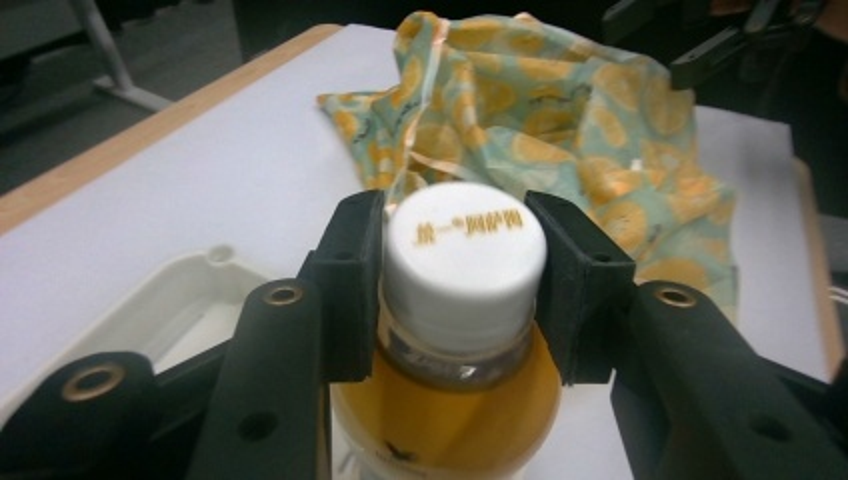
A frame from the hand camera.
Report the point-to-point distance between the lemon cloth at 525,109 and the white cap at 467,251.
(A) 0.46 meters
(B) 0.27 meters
B
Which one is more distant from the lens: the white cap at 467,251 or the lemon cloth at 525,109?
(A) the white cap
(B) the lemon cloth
B
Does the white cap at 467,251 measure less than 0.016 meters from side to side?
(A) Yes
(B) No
B
